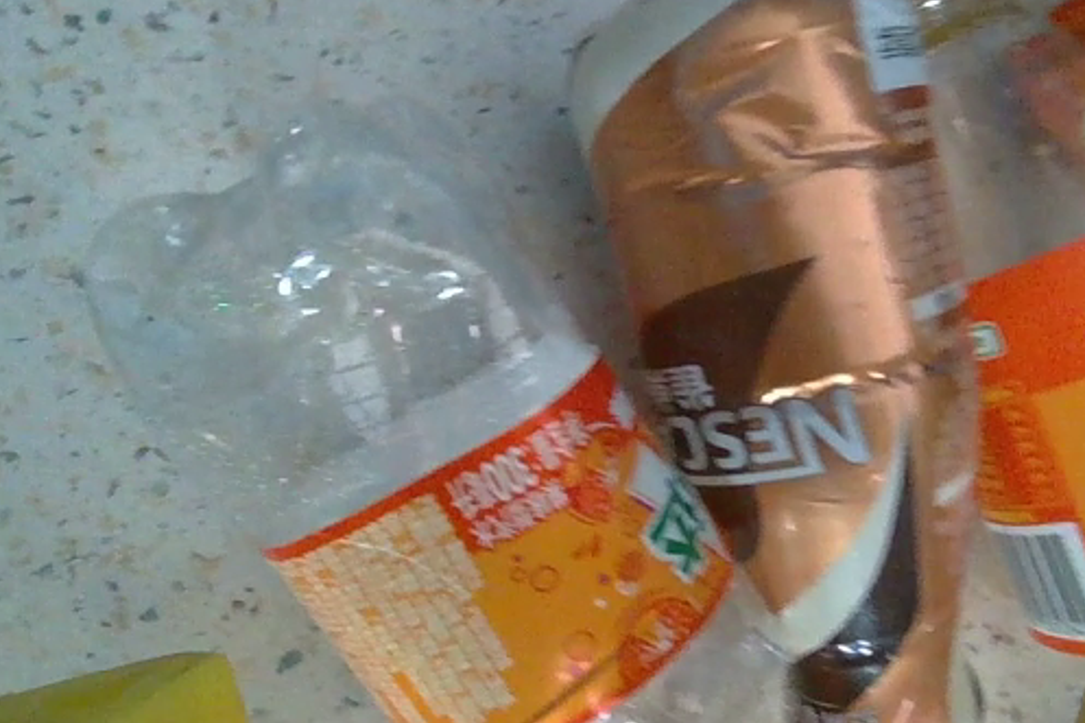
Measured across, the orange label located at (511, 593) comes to 2 in.
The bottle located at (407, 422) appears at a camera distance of 4 in.
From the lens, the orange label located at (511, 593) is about 4 in away.
